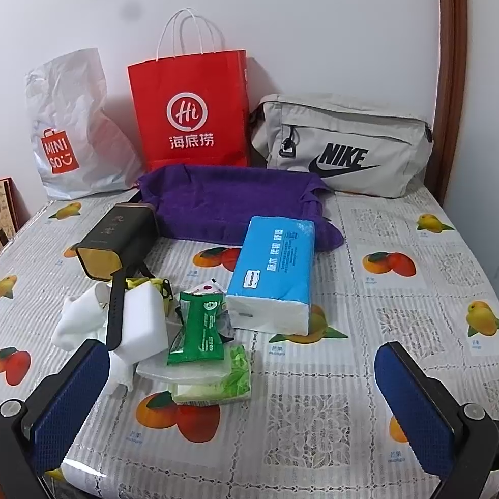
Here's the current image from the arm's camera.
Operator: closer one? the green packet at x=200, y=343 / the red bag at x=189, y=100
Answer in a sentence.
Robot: The nearer to the camera, of the green packet at x=200, y=343 and the red bag at x=189, y=100, is the green packet.
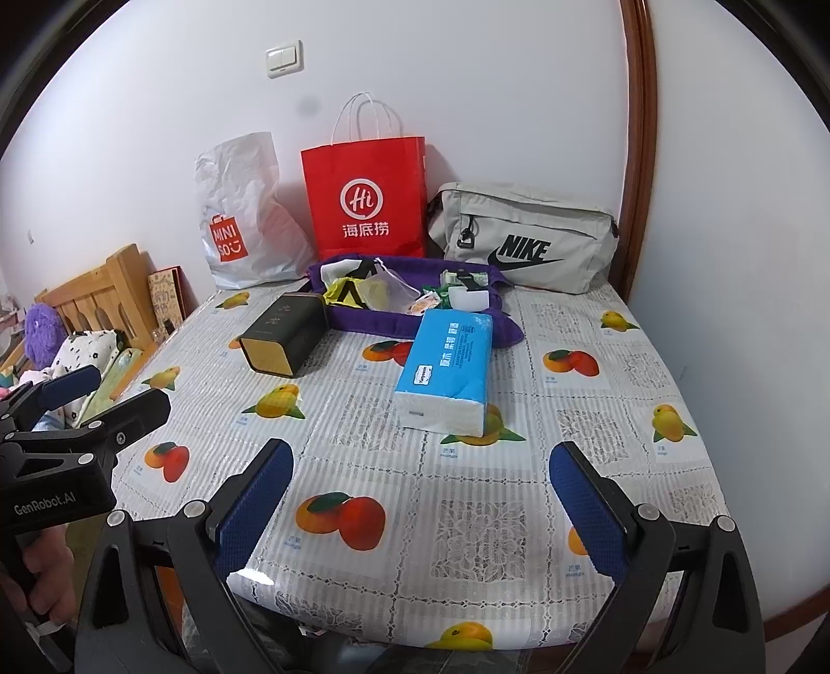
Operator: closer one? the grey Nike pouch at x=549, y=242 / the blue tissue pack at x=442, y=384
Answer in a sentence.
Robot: The nearer to the camera, of the grey Nike pouch at x=549, y=242 and the blue tissue pack at x=442, y=384, is the blue tissue pack.
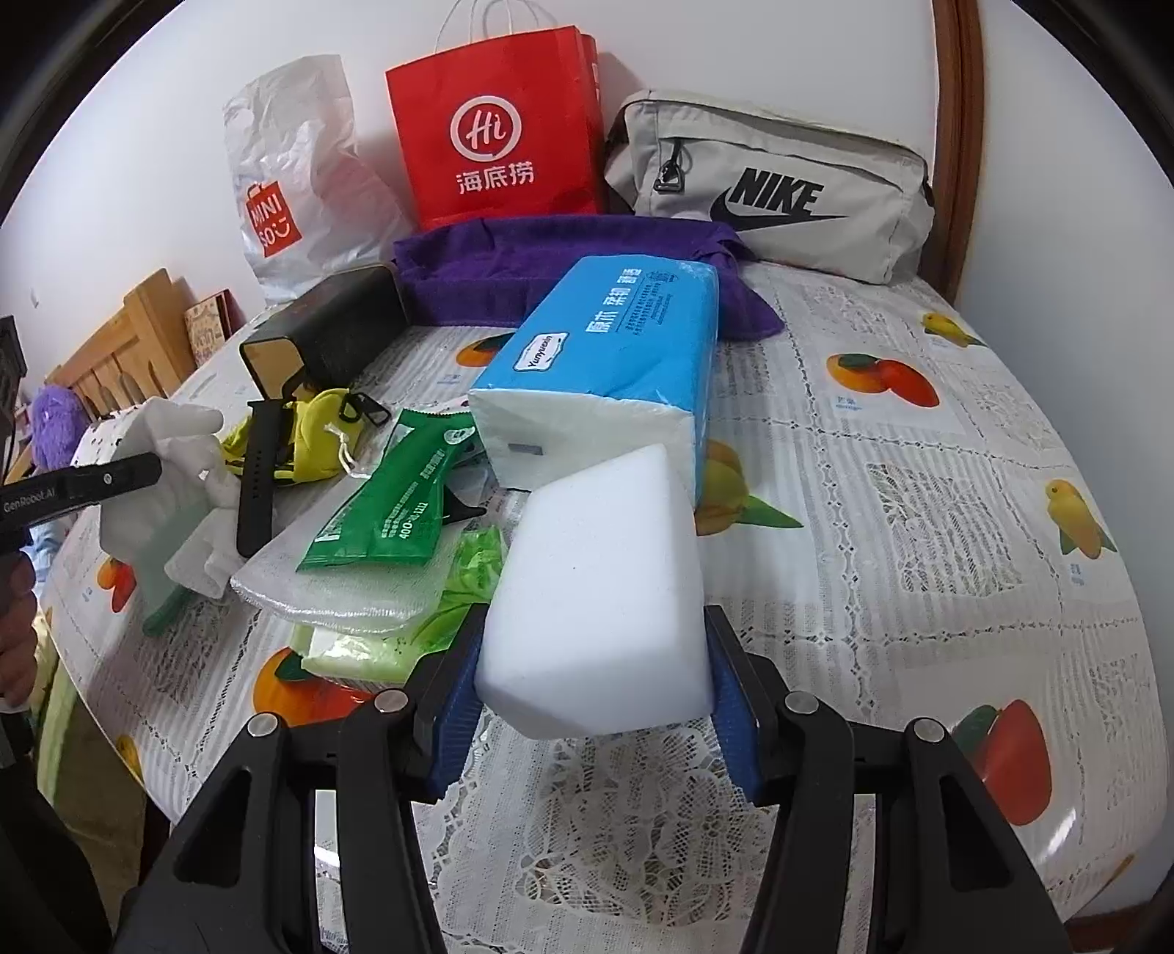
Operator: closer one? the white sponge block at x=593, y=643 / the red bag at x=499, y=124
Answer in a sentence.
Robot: The nearer to the camera, of the white sponge block at x=593, y=643 and the red bag at x=499, y=124, is the white sponge block.
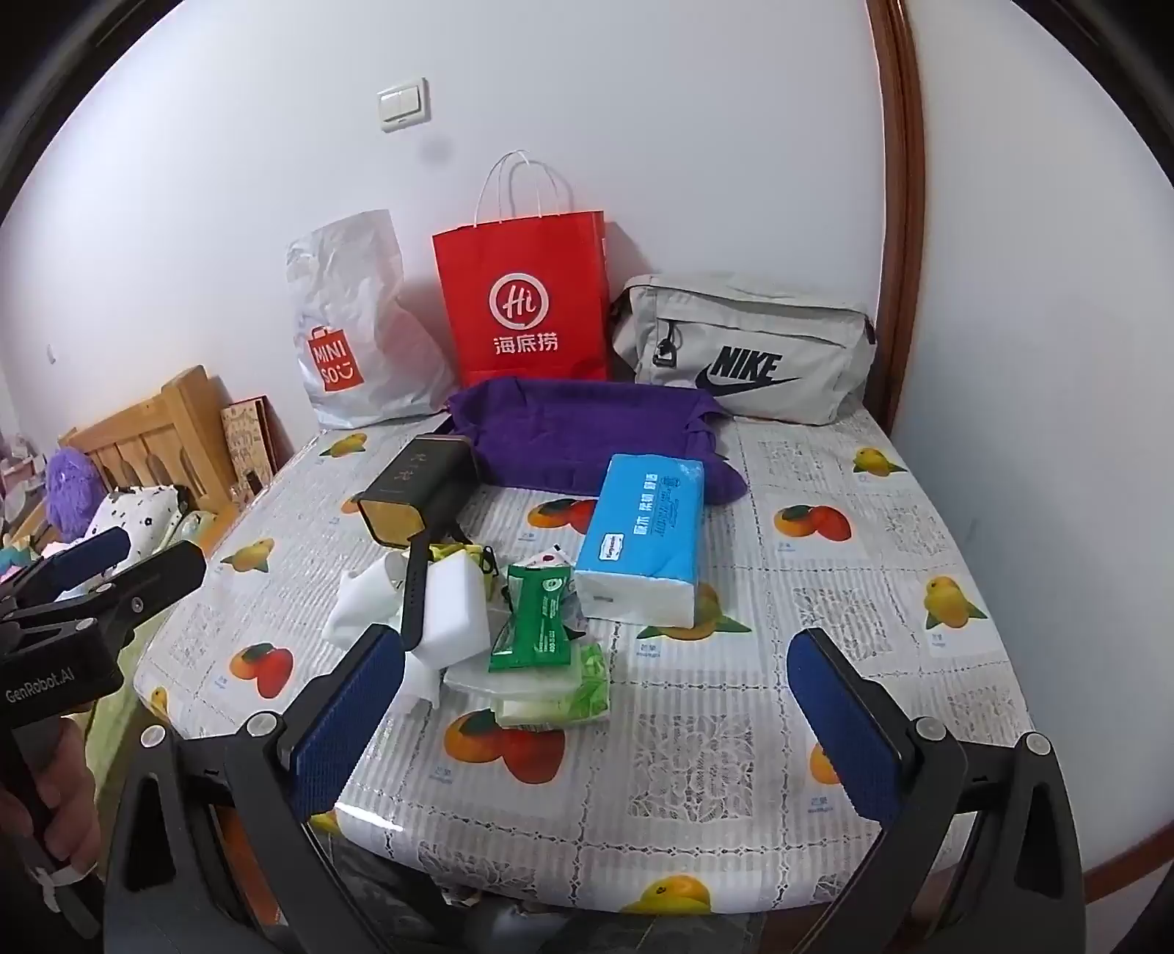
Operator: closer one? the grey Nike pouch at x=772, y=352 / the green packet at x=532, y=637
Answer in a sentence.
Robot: The nearer to the camera, of the grey Nike pouch at x=772, y=352 and the green packet at x=532, y=637, is the green packet.
